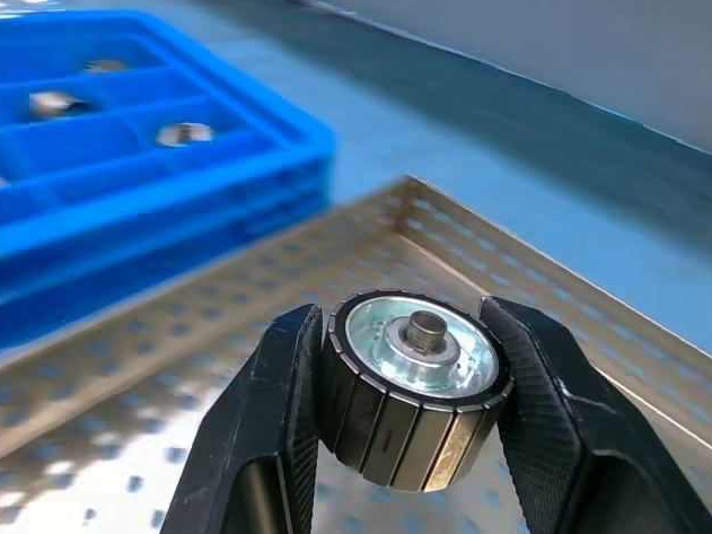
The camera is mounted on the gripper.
### Compute the depth of the surface at column 31, row 324 in camera coordinates.
157 mm

### Answer this for the image: the surface at column 146, row 364 closer to the camera than the surface at column 510, row 446?
No

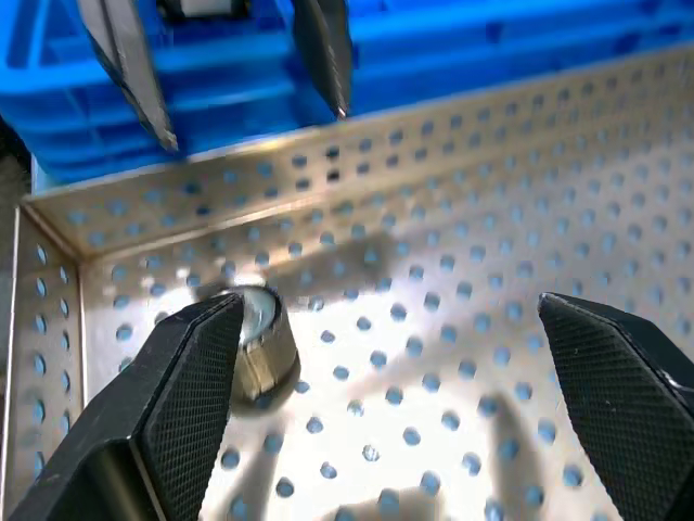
### Compute the depth of the surface at column 293, row 22 in camera coordinates.
154 mm

### Answer this for the image: the surface at column 59, row 36 closer to the camera than the surface at column 635, row 484?
No

